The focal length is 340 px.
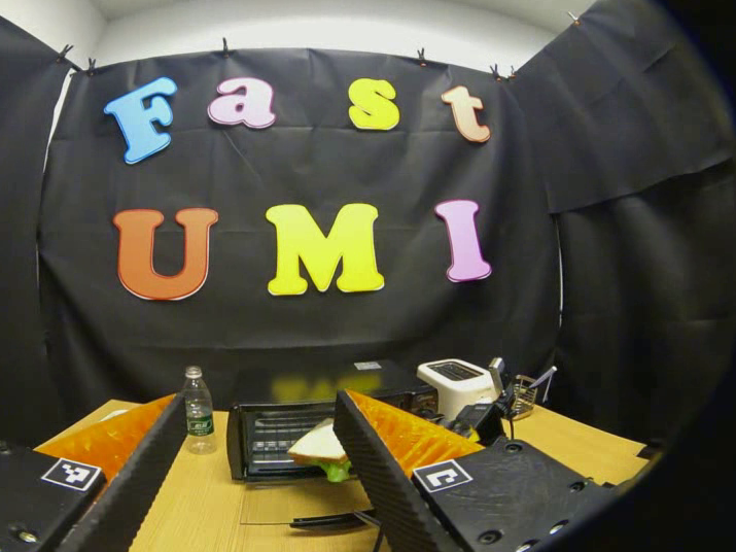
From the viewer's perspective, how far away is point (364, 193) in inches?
38.72

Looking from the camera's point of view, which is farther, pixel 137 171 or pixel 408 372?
pixel 137 171

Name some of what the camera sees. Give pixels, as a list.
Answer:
- black electric oven [282, 417]
- sandwich [322, 448]
- small water bottle [198, 408]

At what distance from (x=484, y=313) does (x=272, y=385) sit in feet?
2.397

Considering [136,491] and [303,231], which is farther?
[303,231]

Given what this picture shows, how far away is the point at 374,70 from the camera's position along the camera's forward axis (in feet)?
3.332

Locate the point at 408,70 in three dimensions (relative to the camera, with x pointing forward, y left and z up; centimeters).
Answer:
(104.5, -22.6, 87.5)

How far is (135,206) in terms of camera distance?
2.441 ft

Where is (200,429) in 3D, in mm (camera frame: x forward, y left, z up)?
(487, 281, -333)

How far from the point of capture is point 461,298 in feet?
3.250

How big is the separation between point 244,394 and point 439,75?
1.367 metres

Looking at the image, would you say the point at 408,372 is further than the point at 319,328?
No

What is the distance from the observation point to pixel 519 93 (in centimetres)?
104.3

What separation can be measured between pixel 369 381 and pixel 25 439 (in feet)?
3.139

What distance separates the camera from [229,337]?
802mm

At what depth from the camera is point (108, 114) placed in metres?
0.708

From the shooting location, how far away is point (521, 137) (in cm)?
106.3

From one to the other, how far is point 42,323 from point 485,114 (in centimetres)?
171.8
